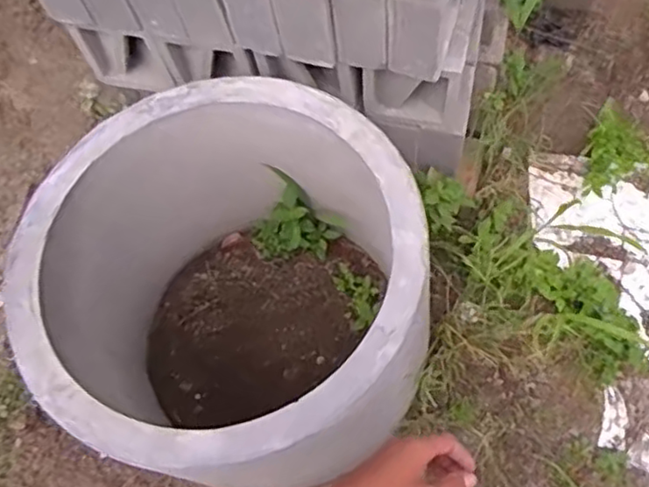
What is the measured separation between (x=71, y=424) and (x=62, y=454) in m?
0.538

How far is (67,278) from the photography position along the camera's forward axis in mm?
1252

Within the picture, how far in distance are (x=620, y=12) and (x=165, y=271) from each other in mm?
1453

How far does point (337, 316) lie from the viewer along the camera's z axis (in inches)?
61.55

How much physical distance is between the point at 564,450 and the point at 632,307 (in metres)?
0.390

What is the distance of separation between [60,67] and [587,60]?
1.409 meters

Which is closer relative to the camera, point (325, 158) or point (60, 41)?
point (325, 158)

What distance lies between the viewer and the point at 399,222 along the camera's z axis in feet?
3.622

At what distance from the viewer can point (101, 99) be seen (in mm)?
1576

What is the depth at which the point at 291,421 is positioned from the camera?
1.013 metres

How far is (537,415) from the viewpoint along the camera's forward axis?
1429 millimetres

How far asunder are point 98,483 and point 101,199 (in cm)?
62.6

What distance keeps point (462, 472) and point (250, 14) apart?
3.109ft

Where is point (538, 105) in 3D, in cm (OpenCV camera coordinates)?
(56.7, -36.4, 169.3)

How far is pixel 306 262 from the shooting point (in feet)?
5.249

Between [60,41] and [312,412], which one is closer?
[312,412]

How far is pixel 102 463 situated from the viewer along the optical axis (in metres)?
1.483

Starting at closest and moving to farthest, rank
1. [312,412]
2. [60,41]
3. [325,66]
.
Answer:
[312,412] < [325,66] < [60,41]

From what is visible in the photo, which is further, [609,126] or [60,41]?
[60,41]

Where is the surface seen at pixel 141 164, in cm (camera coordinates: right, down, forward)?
(-34.3, -15.0, 132.2)

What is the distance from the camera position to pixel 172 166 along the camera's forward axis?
137.9 centimetres

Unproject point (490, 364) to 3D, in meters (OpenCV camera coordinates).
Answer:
(0.381, 0.278, 1.463)

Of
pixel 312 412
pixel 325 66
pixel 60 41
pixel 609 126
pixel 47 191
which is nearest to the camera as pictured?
pixel 312 412
